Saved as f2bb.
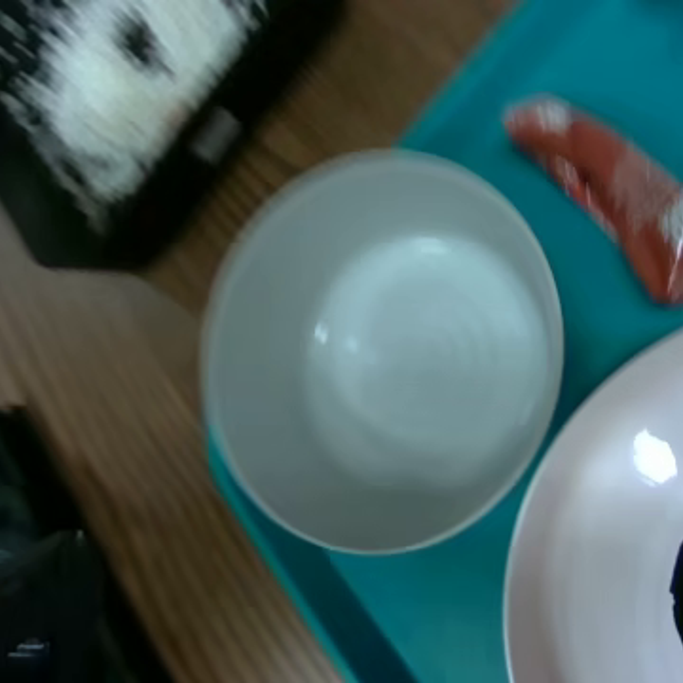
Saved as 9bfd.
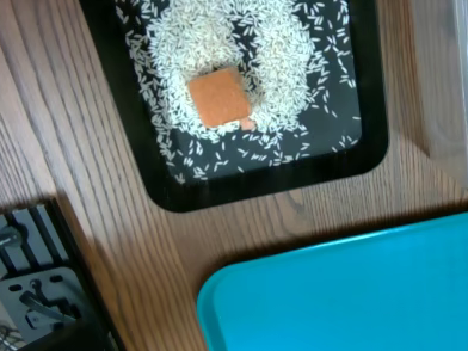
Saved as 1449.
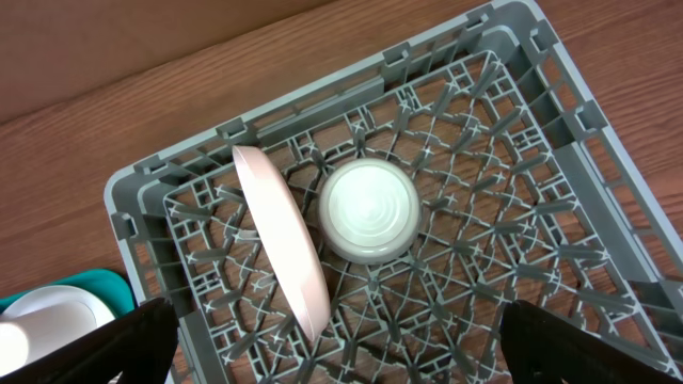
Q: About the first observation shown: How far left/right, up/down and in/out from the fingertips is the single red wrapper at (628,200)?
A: right 0.076 meters, then up 0.031 meters, then forward 0.122 meters
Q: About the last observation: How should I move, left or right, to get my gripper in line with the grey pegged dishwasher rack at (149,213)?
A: left
